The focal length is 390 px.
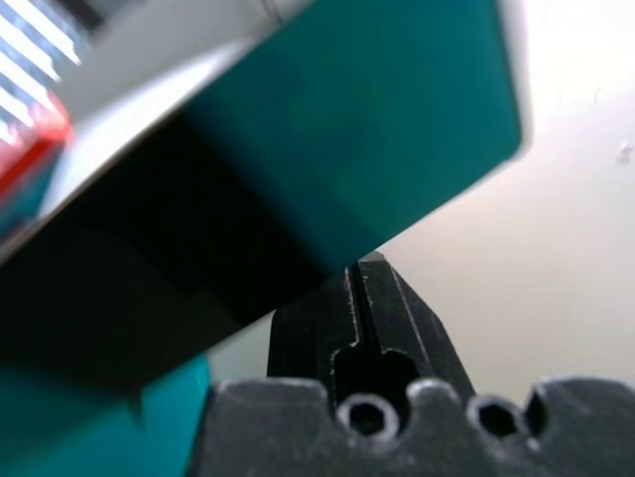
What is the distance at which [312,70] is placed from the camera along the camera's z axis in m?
0.055

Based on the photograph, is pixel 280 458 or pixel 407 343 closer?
pixel 280 458

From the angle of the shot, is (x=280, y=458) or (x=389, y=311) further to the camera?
(x=389, y=311)

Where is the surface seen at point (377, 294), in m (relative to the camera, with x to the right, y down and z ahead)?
(0.012, 0.010, 0.072)

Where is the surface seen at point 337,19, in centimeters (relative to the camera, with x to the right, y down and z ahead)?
(0.3, -2.9, 5.2)

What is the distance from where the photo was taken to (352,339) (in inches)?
2.44

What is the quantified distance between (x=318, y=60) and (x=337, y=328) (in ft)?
0.134

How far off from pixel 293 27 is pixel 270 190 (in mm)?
23

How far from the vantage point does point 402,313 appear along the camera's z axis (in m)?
0.069

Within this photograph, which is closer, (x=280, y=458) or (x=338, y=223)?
(x=280, y=458)

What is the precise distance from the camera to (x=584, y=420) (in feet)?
0.153

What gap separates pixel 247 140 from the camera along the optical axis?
0.058 metres

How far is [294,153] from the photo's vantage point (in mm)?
62

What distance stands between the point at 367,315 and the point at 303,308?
0.011 m

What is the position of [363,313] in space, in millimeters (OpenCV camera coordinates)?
(9, 13, 70)

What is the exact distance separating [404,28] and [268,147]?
25 mm

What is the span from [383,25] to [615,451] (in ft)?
0.195

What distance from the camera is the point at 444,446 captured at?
1.76 inches

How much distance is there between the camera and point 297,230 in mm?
64

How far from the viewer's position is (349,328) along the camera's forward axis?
0.209 ft
